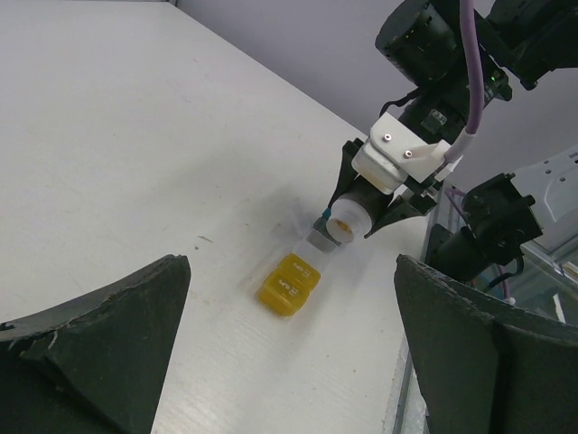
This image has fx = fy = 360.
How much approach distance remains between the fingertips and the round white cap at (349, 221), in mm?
Something like 155 millimetres.
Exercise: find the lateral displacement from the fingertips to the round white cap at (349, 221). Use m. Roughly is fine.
About 0.06 metres right, I think.
